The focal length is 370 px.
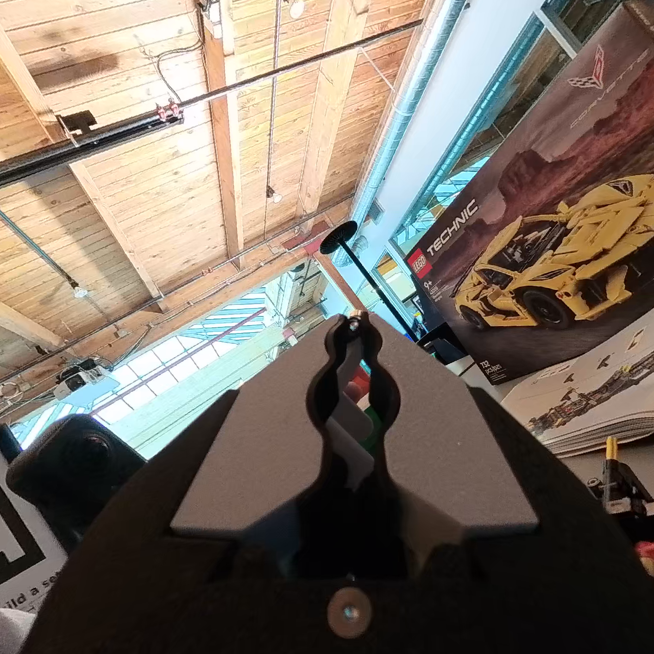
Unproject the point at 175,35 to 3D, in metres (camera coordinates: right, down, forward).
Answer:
(-0.997, -1.965, 2.832)

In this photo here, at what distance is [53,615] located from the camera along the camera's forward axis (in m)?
0.05

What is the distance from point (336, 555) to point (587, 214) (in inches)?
15.97

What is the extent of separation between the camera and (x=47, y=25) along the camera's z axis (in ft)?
7.79

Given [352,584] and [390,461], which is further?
[390,461]

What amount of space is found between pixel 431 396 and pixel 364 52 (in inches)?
184.94

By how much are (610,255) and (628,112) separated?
0.13 m

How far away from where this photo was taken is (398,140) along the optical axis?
4227 mm

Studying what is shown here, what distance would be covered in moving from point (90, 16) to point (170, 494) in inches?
128.58

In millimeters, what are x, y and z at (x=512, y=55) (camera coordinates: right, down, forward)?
(1841, -2608, 3707)

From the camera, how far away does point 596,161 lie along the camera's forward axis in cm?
35.2

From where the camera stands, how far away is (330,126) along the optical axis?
4.32m

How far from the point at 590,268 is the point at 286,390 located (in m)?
0.43

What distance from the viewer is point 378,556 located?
0.16m

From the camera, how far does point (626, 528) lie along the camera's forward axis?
13.4 cm

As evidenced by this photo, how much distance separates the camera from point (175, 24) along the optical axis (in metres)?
2.77

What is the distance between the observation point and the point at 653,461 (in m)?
0.20

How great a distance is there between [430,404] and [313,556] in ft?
0.40

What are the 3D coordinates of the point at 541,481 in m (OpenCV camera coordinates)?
(0.042, 0.030, 0.066)
